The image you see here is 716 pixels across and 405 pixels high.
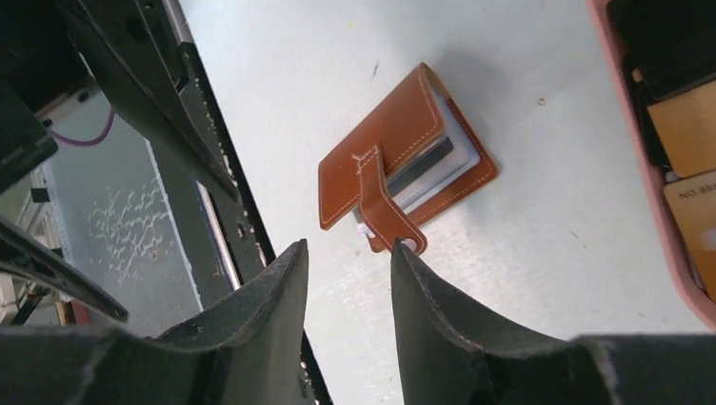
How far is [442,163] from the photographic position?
0.803 feet

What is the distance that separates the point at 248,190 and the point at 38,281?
25.3 centimetres

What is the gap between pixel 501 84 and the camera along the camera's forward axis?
0.237m

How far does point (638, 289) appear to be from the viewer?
0.665 feet

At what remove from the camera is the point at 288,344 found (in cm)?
9.6

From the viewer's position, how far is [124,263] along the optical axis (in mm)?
554

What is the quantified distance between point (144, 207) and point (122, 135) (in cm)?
10.9

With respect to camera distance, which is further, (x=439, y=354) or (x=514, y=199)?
(x=514, y=199)

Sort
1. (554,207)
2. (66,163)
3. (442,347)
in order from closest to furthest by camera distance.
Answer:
(442,347), (554,207), (66,163)

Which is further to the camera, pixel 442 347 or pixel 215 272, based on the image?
pixel 215 272

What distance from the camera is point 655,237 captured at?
0.646 ft

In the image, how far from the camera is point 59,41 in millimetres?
150

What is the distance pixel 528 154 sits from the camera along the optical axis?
0.756ft

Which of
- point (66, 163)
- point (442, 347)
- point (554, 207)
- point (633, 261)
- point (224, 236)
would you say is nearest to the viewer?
point (442, 347)

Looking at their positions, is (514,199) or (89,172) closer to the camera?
(514,199)

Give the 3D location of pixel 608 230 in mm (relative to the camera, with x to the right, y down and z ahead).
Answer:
(128, 14, 209)

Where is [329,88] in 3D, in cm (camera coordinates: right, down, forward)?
(-2.2, -8.8, 31.7)

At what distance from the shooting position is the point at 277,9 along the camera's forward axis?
347 mm

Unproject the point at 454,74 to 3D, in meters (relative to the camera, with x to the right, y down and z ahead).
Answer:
(0.060, -0.079, 0.254)

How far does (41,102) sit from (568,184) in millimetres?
250

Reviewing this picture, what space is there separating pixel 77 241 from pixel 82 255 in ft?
0.089

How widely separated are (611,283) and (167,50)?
1.491 ft

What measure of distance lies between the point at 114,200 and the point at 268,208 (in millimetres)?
320
